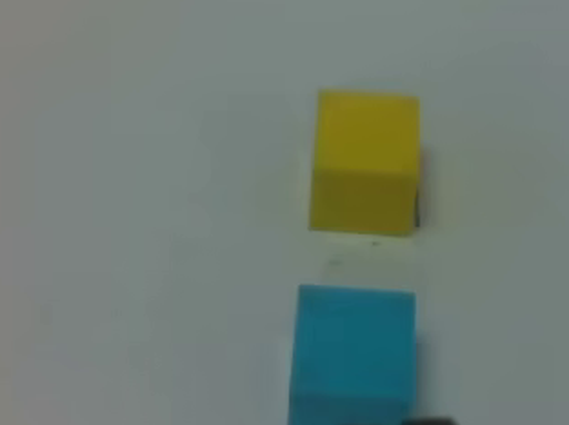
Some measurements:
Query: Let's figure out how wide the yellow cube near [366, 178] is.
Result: 3.8cm
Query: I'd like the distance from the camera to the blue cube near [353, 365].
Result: 35.5cm
